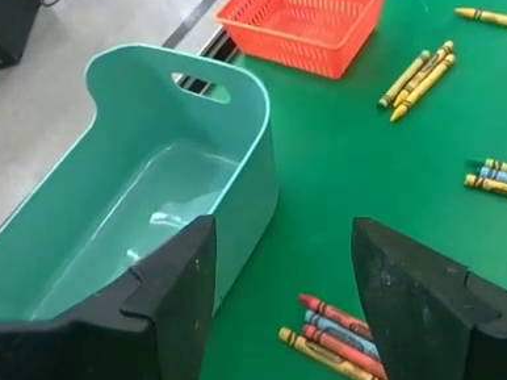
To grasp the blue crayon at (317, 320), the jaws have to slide right.
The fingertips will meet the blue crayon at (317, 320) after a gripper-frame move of 4.0 centimetres to the right, 15.6 centimetres down and 15.1 centimetres forward.
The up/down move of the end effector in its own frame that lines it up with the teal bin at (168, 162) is 9.1 centimetres down.
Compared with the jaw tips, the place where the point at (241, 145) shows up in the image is higher.
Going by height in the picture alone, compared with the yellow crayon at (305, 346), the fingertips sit higher.
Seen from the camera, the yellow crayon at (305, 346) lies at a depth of 29.6 centimetres.
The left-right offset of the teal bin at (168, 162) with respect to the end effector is 8.8 centimetres to the left.
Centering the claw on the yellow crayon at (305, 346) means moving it 3.0 centimetres to the right and 16.8 centimetres down.
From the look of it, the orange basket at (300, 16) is 49.7 centimetres from the camera.
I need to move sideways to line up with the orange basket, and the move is 5.1 centimetres to the right.
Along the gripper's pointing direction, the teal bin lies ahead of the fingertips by 30.0 centimetres.
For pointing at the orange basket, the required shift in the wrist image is up.
